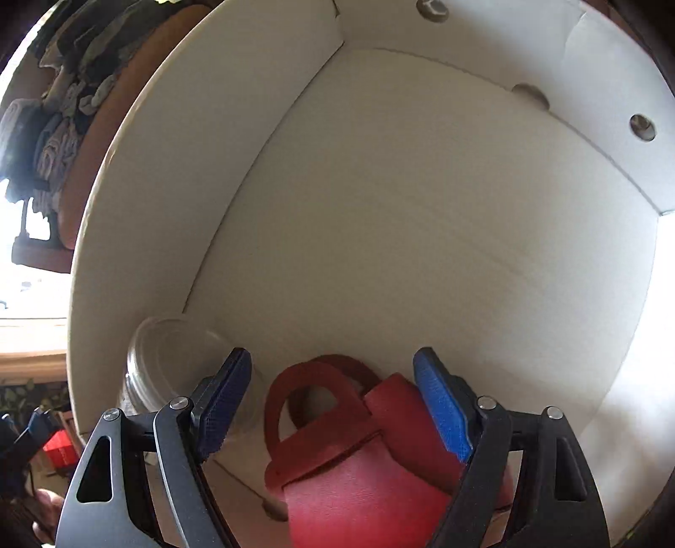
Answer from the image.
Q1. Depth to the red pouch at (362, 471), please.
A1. 9.9 centimetres

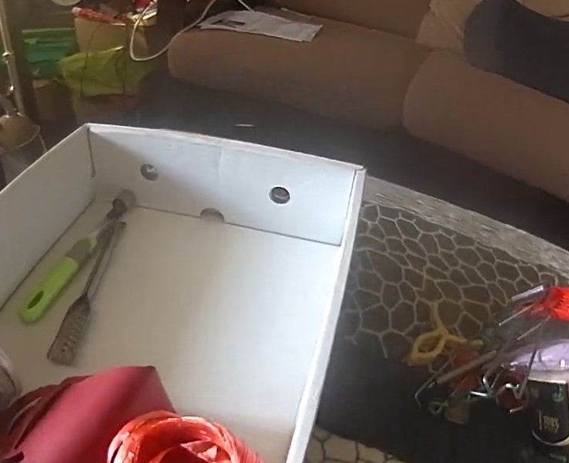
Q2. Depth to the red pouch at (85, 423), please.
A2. 25.8 centimetres

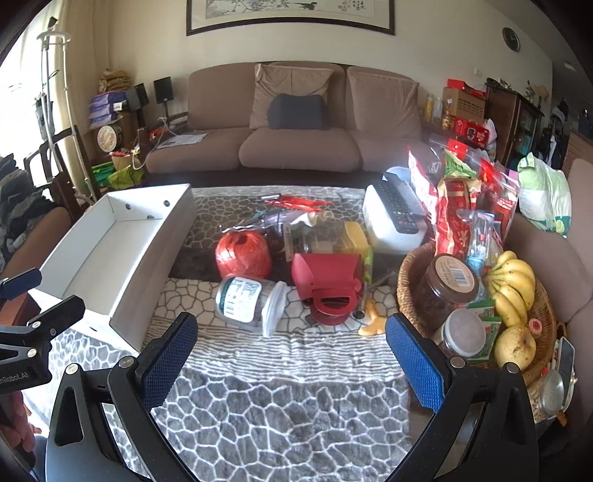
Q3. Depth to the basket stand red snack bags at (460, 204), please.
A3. 34.5 centimetres

